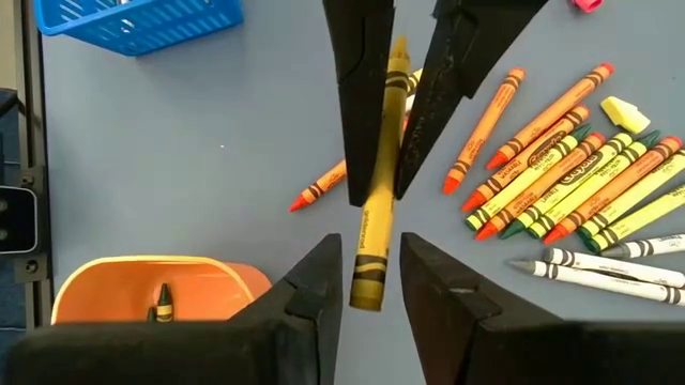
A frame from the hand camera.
<question>Give the 3D distance separating the surface at (37, 340) and the surface at (584, 50). (in centimeters)</question>
<answer>around 27 centimeters</answer>
<question>From where this photo was taken, how far away is the surface at (154, 224)? (in centimeters)</question>
<answer>around 23 centimeters</answer>
<question>I'd like the distance from the camera to the surface at (435, 365). (in centimeters)</question>
<answer>around 8 centimeters</answer>
